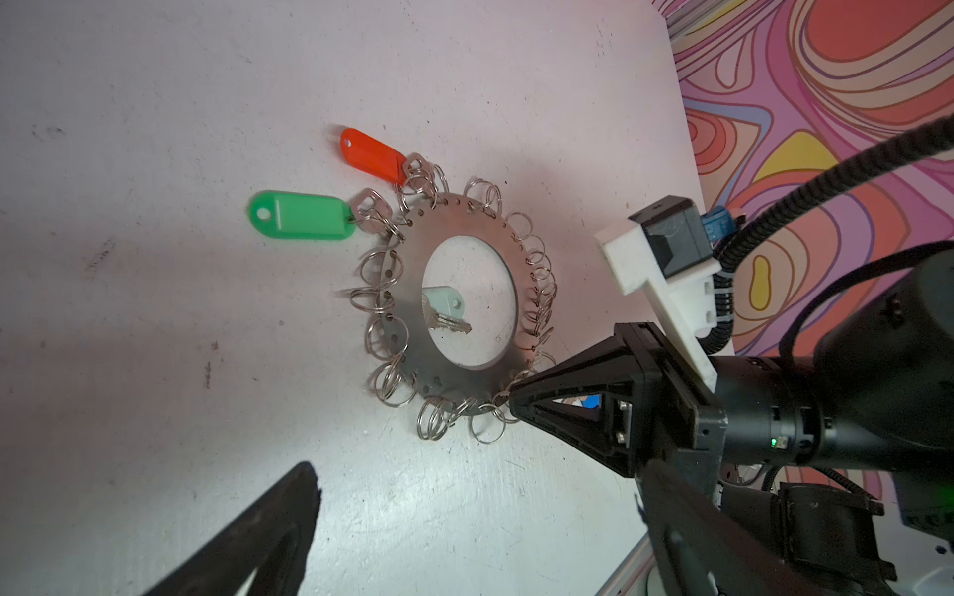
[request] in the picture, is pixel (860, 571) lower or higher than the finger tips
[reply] Lower.
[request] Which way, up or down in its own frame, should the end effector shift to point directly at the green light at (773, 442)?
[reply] Down.
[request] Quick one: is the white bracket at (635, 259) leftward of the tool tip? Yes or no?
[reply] No.
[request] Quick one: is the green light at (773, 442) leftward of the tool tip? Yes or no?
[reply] No.
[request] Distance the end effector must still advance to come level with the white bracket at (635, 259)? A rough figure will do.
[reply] 7 cm.
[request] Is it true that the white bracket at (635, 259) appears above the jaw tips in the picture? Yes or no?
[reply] Yes.
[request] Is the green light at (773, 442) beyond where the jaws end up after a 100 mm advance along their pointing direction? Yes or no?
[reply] No.
